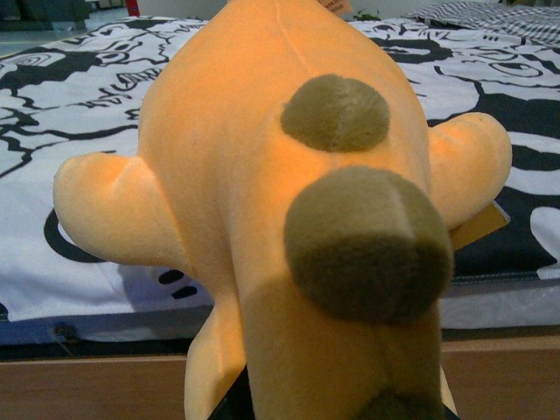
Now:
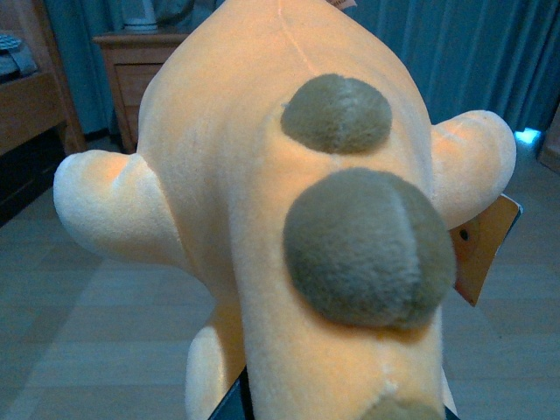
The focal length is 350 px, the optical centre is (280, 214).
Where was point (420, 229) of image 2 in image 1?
on the gripper
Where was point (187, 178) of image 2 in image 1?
moved
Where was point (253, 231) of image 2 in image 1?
moved
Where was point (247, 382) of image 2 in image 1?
on the gripper
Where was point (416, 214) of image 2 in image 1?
on the gripper
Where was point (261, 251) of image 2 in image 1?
moved
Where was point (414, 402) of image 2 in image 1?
on the gripper
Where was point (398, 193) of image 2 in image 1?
on the gripper
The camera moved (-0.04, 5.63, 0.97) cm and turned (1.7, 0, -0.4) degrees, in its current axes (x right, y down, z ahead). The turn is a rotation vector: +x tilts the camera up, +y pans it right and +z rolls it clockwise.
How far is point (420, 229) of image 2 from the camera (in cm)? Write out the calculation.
Match in image 1: it moves with the camera, so can't triangulate
Depth by eye ≈ 4.9 cm
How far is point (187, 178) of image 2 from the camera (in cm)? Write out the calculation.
Match in image 1: it moved, so can't triangulate
Depth by eye ≈ 10.2 cm
